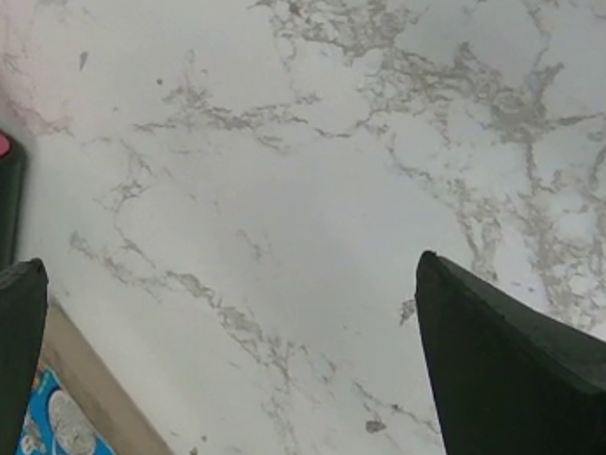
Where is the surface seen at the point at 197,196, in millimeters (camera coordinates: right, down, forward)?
(-55, -16, 352)

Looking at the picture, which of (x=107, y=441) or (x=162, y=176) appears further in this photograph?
(x=107, y=441)

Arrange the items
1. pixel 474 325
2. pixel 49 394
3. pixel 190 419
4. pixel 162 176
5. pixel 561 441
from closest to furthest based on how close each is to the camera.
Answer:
pixel 561 441, pixel 474 325, pixel 162 176, pixel 190 419, pixel 49 394

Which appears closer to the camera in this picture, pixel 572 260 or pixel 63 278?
pixel 572 260

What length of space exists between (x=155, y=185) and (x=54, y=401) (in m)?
0.16

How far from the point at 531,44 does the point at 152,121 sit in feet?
0.64

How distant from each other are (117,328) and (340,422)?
0.506 feet

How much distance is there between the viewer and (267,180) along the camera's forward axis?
1.068 ft

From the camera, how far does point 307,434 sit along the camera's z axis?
1.138ft

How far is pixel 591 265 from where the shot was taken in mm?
256

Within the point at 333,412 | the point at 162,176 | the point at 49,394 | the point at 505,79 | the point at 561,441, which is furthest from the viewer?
the point at 49,394

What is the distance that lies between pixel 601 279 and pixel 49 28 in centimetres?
32.0

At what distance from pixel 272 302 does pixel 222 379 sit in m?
0.06

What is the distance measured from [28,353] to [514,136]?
0.630ft

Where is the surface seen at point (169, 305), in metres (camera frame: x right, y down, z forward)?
(-0.075, 0.044, 0.382)

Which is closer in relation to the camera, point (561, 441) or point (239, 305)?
point (561, 441)

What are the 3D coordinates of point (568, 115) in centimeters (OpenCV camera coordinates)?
(9.3, -4.0, 24.8)

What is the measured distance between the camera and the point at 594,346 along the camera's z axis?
10.0 centimetres

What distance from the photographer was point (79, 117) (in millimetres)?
390

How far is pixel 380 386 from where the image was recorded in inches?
12.47

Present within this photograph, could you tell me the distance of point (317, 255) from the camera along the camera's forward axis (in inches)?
12.58

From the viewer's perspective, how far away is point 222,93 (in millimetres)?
328

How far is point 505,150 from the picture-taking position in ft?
0.86
